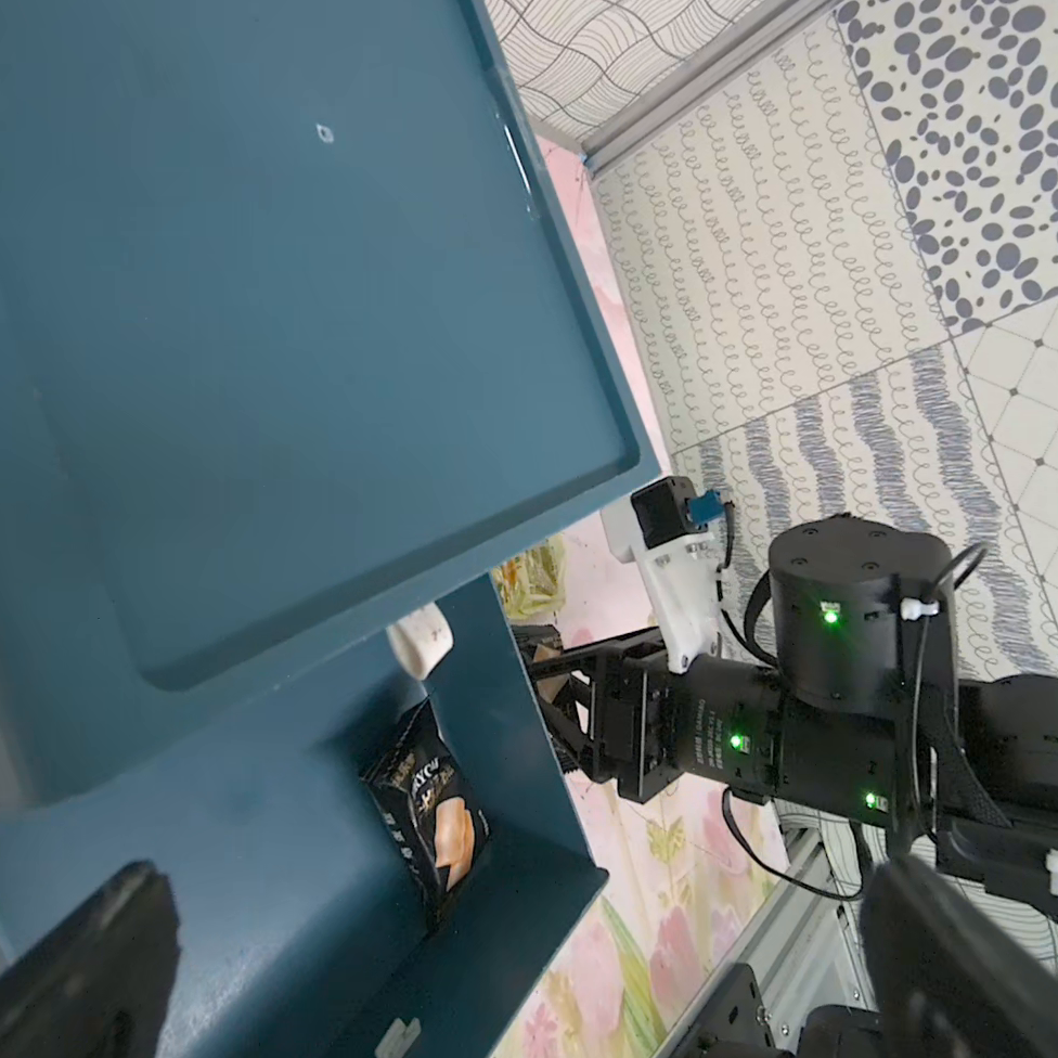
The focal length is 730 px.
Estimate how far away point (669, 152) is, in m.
0.814
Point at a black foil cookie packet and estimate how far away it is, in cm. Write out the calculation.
Pixel: (431, 814)
Opposite edges: (391, 832), (471, 797)
Apparent span = √((471 − 391)² + (832 − 797)²) = 87 px
Actual span ≈ 4.2 cm
Depth = focal length × actual span / apparent span = 730 × 4.2 / 87 = 35.2 cm
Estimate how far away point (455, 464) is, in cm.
17.3
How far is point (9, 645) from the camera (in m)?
0.095
